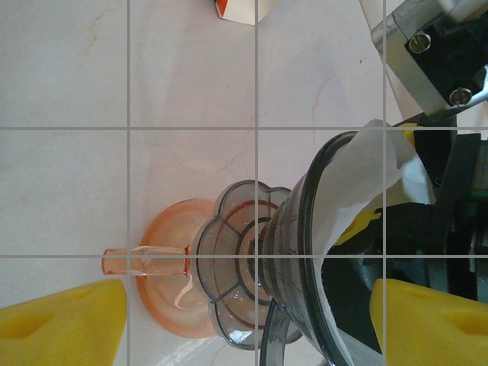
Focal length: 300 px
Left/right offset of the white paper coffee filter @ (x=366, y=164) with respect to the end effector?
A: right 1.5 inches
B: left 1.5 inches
A
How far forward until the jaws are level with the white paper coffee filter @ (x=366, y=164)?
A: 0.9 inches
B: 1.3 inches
A
